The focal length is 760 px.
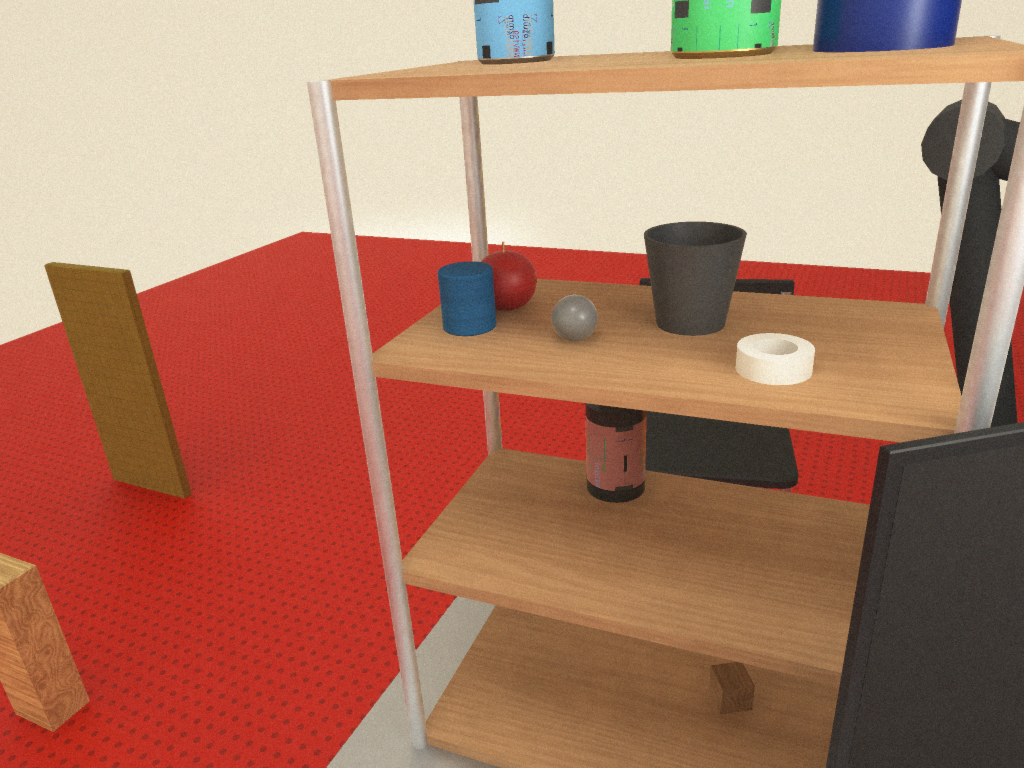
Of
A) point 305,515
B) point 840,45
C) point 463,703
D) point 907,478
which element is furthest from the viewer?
point 305,515

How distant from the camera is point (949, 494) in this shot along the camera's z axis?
40.0cm

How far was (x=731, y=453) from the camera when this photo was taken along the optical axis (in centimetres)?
203.9

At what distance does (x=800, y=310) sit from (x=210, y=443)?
2.99 meters

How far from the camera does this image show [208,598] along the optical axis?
232.8cm

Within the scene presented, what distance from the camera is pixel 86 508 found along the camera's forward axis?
9.279 ft

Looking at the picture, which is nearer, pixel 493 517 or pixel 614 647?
pixel 493 517

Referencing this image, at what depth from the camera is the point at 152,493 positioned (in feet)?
9.51

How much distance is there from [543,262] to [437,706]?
186.48 inches

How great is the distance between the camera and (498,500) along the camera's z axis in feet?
2.75

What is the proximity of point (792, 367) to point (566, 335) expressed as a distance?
183 millimetres

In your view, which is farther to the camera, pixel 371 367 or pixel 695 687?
pixel 695 687

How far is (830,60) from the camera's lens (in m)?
0.43

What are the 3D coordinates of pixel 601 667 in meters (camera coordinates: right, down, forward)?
(0.106, 0.334, 0.901)

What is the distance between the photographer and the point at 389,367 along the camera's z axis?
0.64 metres

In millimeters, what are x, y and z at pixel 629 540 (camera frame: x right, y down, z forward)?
(117, 156, 760)

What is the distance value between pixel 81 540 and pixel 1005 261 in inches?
114.10
